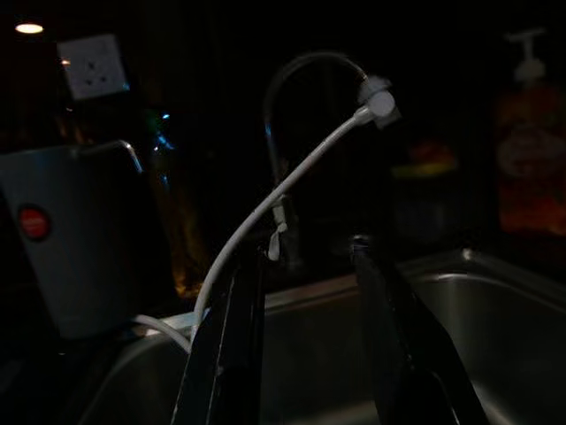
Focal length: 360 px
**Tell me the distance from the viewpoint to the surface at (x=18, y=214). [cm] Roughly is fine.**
43 centimetres

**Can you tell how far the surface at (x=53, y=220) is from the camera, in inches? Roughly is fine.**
17 inches

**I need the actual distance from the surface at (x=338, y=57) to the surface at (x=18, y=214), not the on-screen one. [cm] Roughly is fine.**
44 centimetres

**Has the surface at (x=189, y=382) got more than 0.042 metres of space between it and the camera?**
yes

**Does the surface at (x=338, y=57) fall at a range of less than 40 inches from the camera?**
yes

